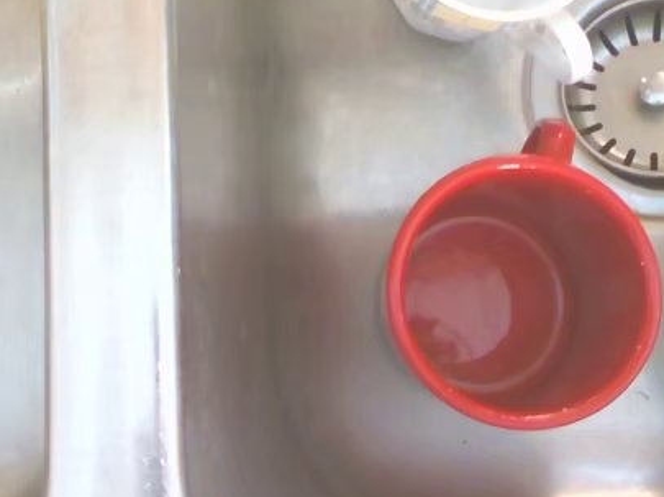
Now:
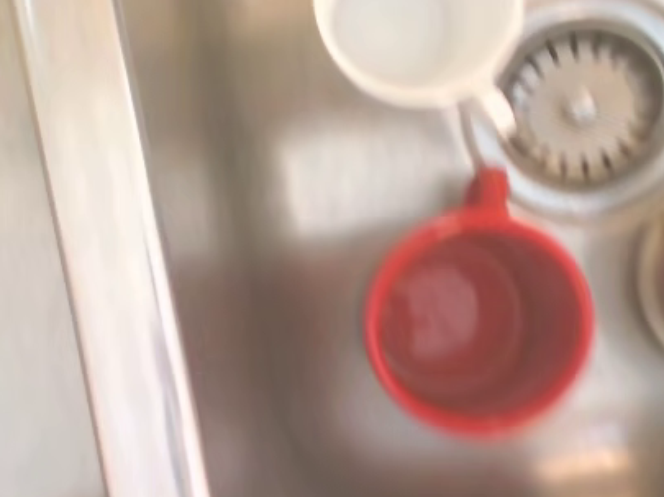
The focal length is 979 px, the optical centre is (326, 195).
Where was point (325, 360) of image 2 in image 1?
[331, 332]
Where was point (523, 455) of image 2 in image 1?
[547, 472]
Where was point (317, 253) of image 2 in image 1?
[340, 209]
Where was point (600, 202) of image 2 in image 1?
out of view
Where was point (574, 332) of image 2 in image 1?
[635, 313]
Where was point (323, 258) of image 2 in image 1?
[346, 215]
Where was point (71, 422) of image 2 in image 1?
[30, 360]
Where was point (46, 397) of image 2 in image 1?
[7, 327]
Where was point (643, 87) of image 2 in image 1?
out of view
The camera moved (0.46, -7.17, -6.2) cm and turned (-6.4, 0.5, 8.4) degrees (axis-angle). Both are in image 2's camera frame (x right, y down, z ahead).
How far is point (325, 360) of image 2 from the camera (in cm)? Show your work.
In image 1: (331, 332)
Lens distortion: small
Corrected for the turn = (331, 332) rotated by (6.4, -0.5, -8.4) degrees = (334, 221)
Disparity in y = 221 - 360 = -139 px
Pixels from centre = 221 - 195 = 26 px
Depth = (focal length * move down - pixels from centre * move ahead) / disparity = (979 * (-7.17) - 26 * (-6.2)) / (-139) = (-7019.43 - (-161.2)) / (-139) = -6858.23 / (-139) = 49.3 cm
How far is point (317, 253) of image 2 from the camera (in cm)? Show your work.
In image 1: (340, 209)
Lens distortion: small
Corrected for the turn = (340, 209) rotated by (6.4, -0.5, -8.4) degrees = (325, 98)
Disparity in y = 98 - 253 = -155 px
Pixels from centre = 98 - 195 = -97 px
Depth = (focal length * move down - pixels from centre * move ahead) / disparity = (979 * (-7.17) - (-97) * (-6.2)) / (-155) = (-7019.43 - 601.4) / (-155) = -7620.83 / (-155) = 49.2 cm
